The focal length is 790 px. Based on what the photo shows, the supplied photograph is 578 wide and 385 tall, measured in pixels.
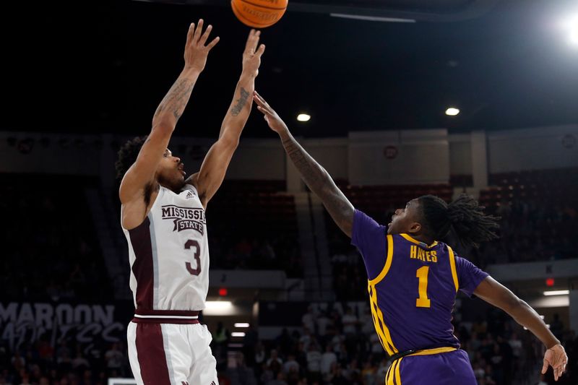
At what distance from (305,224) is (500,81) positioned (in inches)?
307

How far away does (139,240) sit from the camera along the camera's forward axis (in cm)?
473

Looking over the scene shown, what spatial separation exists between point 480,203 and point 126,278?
36.9 ft

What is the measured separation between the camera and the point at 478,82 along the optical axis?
2227 cm

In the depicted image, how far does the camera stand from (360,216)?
4.82m

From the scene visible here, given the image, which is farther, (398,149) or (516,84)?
(398,149)

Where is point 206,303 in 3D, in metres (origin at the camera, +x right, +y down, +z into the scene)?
(-2.62, 3.53, 25.22)

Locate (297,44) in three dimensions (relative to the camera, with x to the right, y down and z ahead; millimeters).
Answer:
(200, -3565, 19000)

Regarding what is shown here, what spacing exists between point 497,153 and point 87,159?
538 inches

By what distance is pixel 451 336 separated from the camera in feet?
15.3

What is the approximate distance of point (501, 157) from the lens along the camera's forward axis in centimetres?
2636

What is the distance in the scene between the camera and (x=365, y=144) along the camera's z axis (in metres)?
26.5

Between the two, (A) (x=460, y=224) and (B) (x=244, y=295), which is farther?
(B) (x=244, y=295)

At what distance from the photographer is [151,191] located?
4.81 m

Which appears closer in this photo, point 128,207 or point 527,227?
point 128,207

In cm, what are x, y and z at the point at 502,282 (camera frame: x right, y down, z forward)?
(593, 251, 2194)

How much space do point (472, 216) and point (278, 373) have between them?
43.3ft

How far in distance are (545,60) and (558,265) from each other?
5.56 meters

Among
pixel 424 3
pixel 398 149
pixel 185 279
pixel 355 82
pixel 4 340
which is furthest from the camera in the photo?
pixel 398 149

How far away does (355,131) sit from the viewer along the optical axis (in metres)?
26.8

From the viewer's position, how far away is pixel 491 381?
16266 mm

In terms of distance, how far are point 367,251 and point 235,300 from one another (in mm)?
21078

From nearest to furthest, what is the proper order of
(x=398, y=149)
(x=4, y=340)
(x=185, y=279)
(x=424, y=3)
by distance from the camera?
1. (x=185, y=279)
2. (x=424, y=3)
3. (x=4, y=340)
4. (x=398, y=149)
